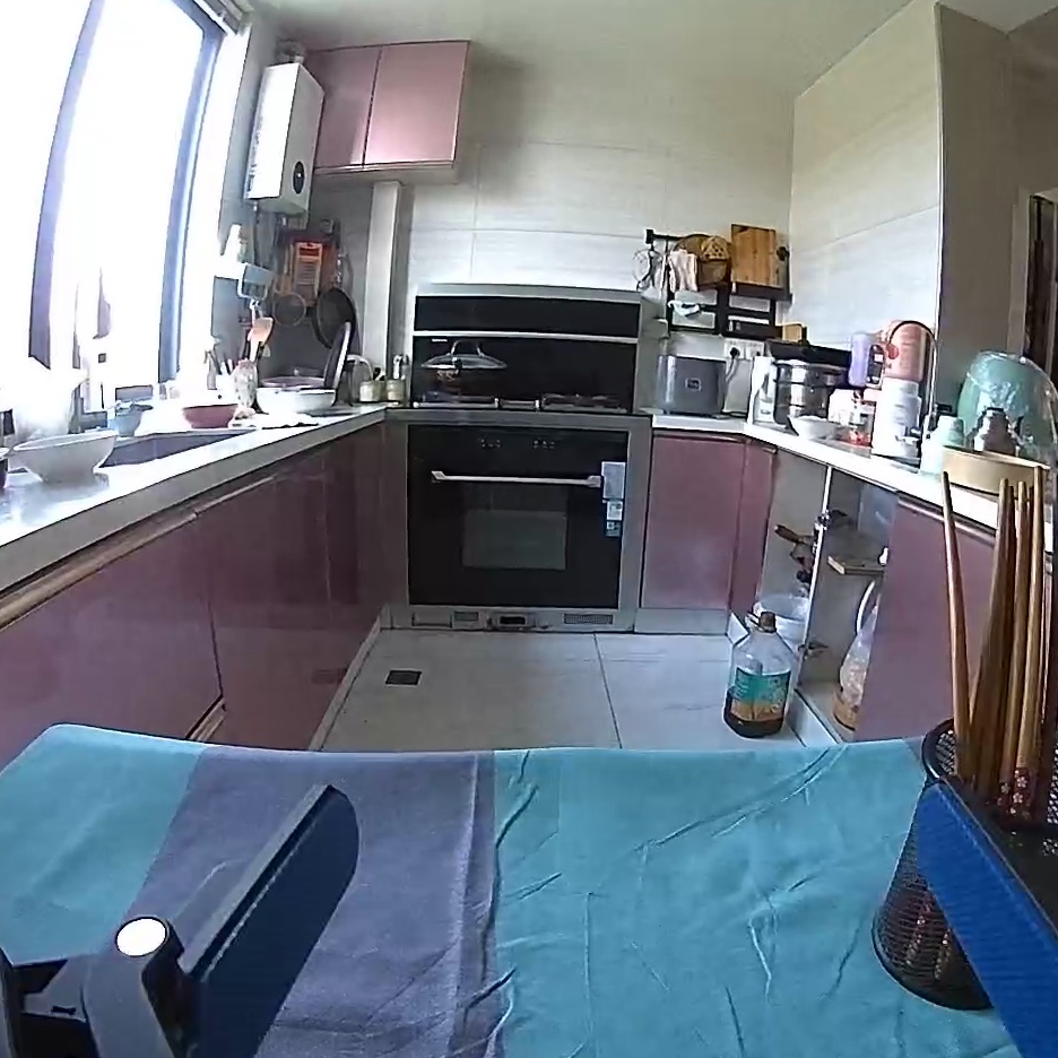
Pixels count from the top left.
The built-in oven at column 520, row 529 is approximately 81 centimeters in width.
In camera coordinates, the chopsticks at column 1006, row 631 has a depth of 28 centimeters.
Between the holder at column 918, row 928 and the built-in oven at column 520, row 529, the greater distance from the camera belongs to the built-in oven.
